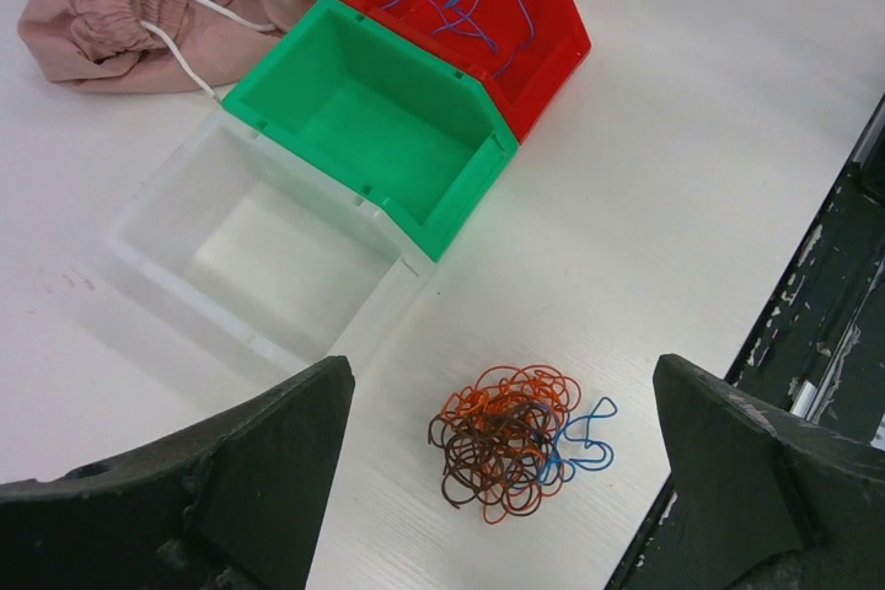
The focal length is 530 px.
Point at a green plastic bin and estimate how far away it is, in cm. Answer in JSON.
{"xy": [375, 111], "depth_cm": 45.8}
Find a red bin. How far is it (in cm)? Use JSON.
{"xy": [513, 42], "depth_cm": 47.9}
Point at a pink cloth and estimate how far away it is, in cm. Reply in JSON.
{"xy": [96, 52], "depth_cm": 40.9}
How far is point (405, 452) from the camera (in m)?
0.39
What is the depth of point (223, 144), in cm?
37.3
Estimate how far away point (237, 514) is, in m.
0.09
